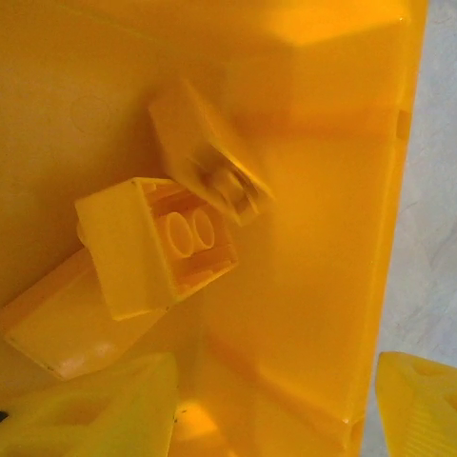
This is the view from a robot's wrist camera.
gripper advance to level with the yellow bin at pixel x=312, y=78 = 5 cm
the yellow bin at pixel x=312, y=78 sideways distance from gripper = Right: 1 cm
the yellow bin at pixel x=312, y=78 up/down offset (gripper frame) = Up: 6 cm
